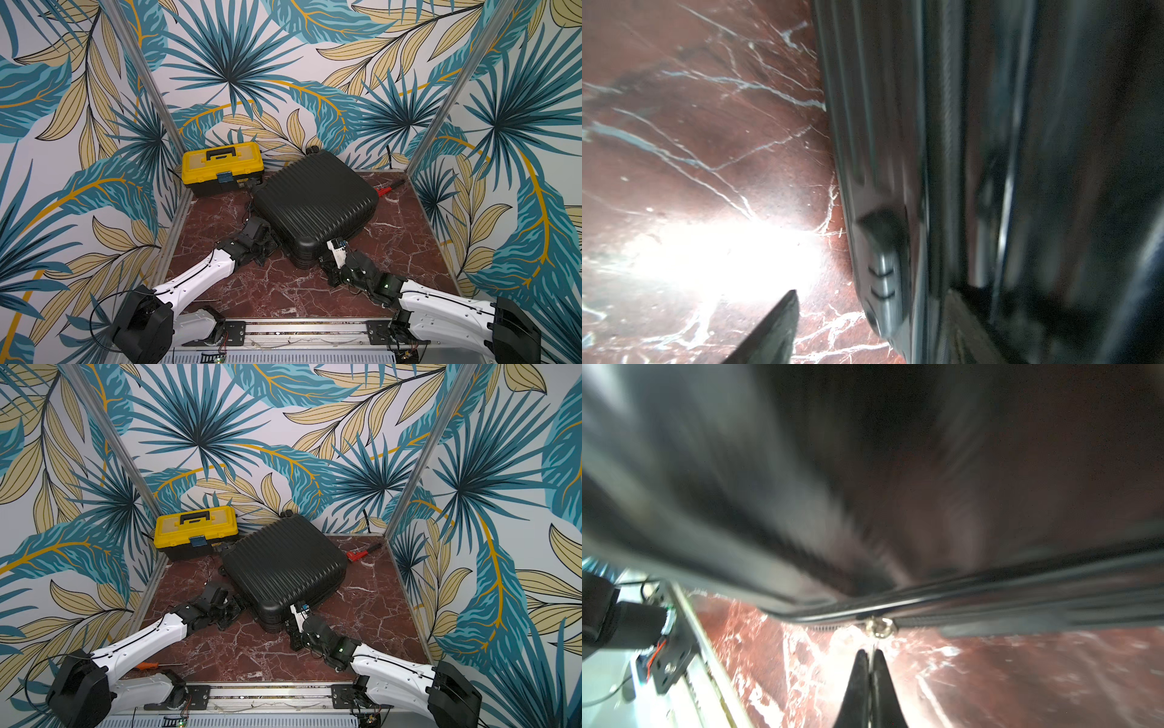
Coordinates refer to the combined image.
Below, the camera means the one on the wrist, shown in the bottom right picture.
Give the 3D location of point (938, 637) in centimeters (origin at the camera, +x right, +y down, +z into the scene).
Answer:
(6.0, 7.5, 17.5)

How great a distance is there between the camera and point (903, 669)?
0.580 feet

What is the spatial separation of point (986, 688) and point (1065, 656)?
0.057 metres

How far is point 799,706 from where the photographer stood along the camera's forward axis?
0.665 ft

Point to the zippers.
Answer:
(877, 627)

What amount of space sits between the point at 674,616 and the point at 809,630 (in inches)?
10.58

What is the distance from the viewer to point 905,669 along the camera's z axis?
176mm

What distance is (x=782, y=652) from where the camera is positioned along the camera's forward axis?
23.4cm

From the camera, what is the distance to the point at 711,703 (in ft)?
0.815

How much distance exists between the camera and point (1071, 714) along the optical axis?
130 mm

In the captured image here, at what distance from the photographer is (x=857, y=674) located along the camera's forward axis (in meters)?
0.077

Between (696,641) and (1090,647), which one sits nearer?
(1090,647)

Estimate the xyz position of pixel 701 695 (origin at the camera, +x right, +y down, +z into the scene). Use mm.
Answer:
(-213, 180, 260)

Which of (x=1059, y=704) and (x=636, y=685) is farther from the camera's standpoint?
(x=636, y=685)

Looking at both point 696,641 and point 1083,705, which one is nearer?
point 1083,705

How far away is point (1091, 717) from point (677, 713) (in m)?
0.417

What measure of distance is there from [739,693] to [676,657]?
135 mm

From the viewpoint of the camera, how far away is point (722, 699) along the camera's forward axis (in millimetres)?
245
